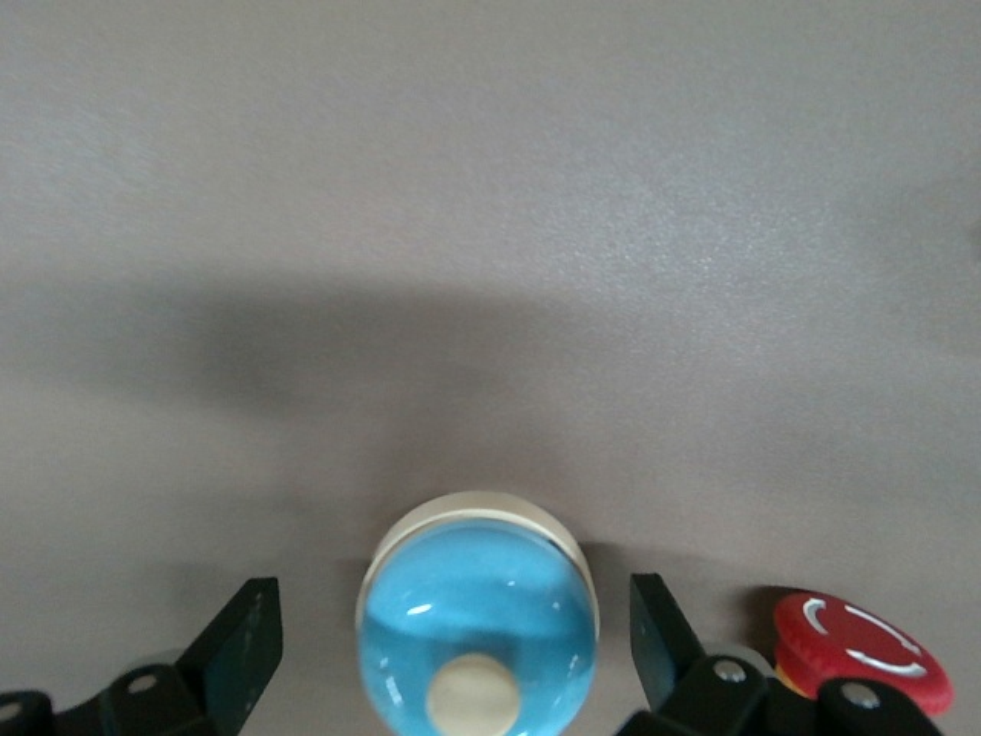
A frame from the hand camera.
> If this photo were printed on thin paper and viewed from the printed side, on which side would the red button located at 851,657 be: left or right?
Right.
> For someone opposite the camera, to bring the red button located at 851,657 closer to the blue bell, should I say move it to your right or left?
Right.
